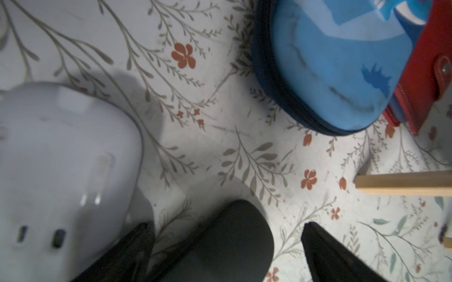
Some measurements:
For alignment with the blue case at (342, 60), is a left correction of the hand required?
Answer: Nope.
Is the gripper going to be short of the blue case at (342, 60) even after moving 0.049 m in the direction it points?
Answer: Nope.
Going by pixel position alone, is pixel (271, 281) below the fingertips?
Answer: Yep.
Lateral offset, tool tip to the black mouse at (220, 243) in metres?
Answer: Left 0.003 m.
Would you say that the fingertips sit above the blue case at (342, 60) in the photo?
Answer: Nope.
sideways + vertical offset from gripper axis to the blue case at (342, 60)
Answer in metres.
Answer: Right 0.065 m / up 0.085 m.
